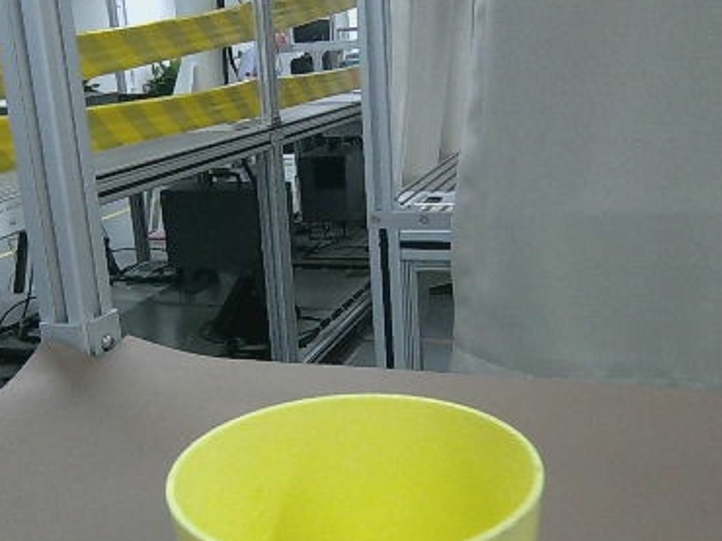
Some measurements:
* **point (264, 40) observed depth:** 2171 millimeters
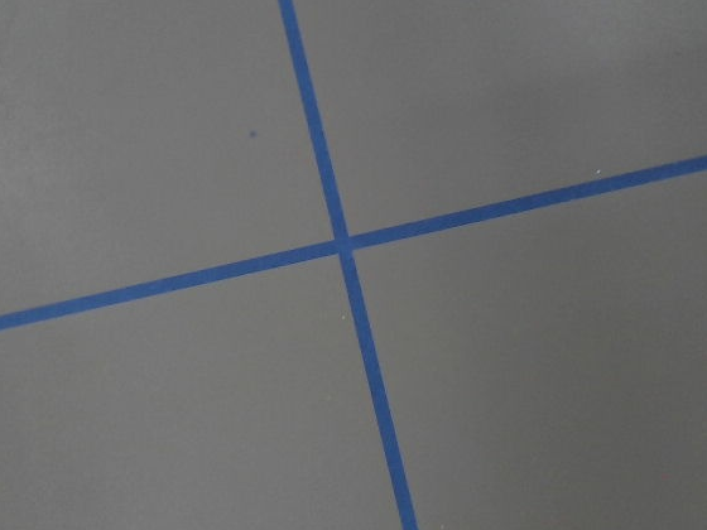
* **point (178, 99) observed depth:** 408 millimeters
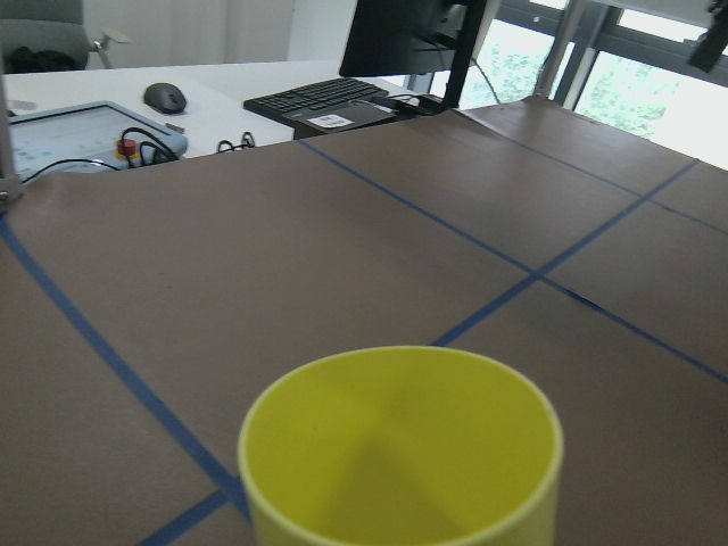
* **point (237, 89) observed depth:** 1225 millimeters
